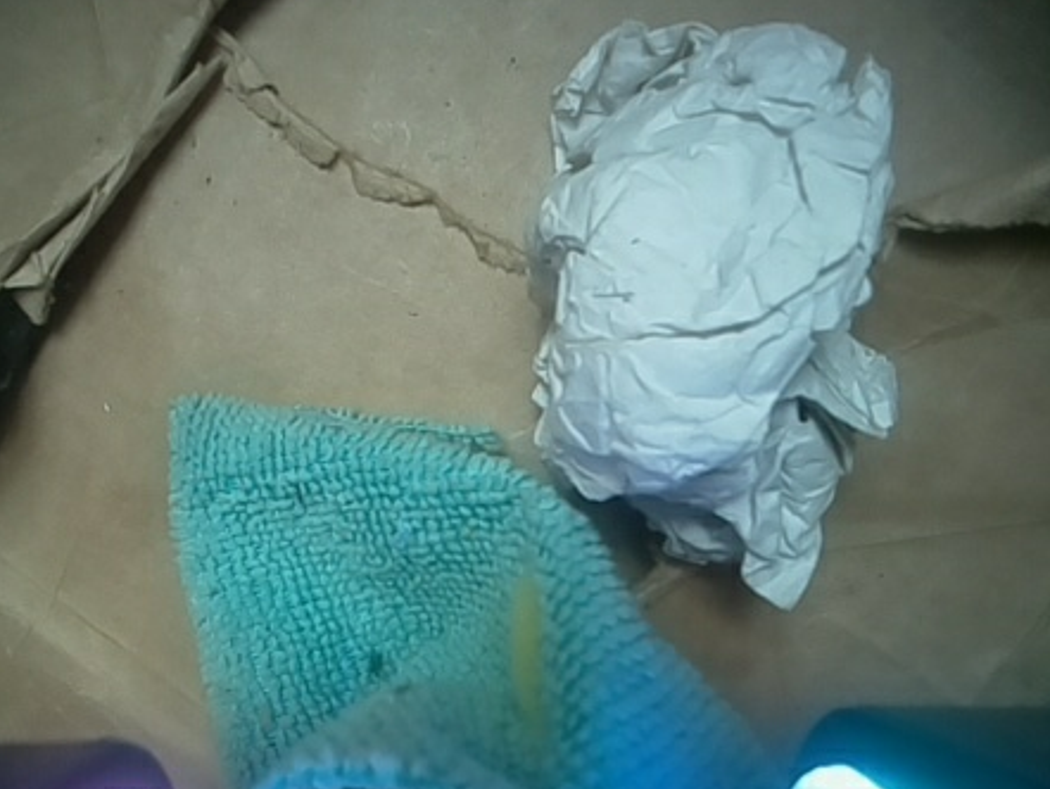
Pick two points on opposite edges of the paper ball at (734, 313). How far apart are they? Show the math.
True span ≈ 2.8 cm
Edges: (551, 317), (855, 312)
Apparent span = √((855 − 551)² + (317 − 312)²) = 304 px
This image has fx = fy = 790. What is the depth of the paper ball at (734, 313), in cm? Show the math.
Depth = focal length × true span ÷ apparent span = 790 × 2.8 ÷ 304 = 7.3 cm
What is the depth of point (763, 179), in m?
0.071
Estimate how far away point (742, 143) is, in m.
0.072
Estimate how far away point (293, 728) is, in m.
0.118
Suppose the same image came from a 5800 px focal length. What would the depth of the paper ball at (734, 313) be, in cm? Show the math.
Depth = focal length × true span ÷ apparent span = 5800 × 2.8 ÷ 304 = 53.4 cm
